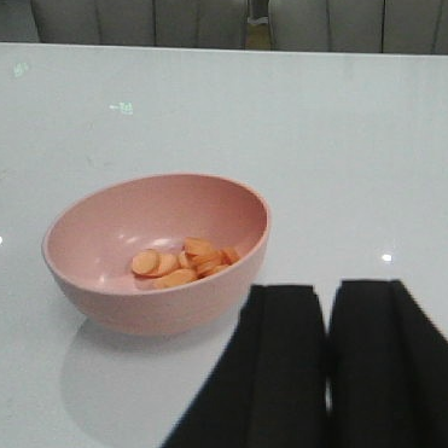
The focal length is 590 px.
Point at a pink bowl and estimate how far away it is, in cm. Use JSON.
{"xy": [94, 238], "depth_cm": 39.4}
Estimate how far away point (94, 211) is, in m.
0.398
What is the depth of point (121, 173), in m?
0.553
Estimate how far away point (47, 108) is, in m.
0.699
